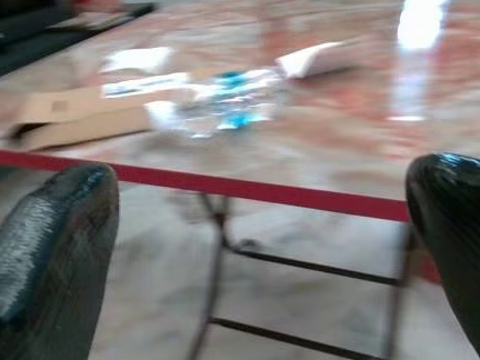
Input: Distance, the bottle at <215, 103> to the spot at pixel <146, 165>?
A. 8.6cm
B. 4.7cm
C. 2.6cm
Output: A. 8.6cm
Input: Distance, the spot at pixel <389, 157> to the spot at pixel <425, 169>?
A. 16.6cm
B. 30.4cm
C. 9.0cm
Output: B. 30.4cm
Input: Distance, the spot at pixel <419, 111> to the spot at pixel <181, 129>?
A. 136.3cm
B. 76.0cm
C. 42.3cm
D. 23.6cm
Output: D. 23.6cm
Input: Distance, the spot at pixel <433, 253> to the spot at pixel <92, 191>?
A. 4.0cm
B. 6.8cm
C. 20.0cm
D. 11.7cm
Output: B. 6.8cm
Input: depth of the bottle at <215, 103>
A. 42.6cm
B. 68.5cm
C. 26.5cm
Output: A. 42.6cm
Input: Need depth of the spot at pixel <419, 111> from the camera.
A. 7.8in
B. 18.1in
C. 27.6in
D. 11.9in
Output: B. 18.1in
